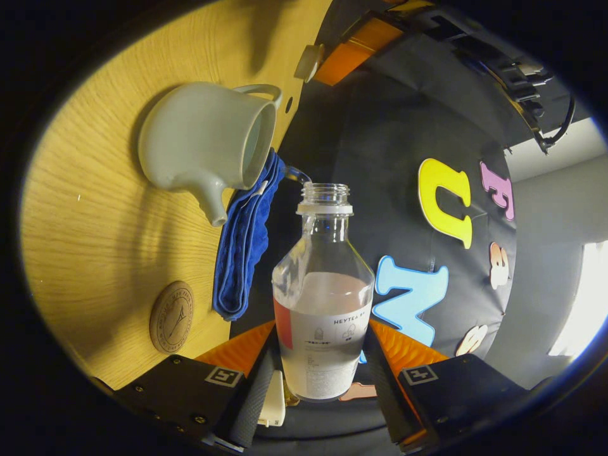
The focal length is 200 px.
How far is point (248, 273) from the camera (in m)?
0.319
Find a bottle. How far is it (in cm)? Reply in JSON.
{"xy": [323, 280], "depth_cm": 9.4}
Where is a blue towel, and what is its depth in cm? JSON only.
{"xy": [244, 235], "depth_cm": 26.4}
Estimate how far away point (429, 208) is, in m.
0.590
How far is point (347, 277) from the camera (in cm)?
9.6
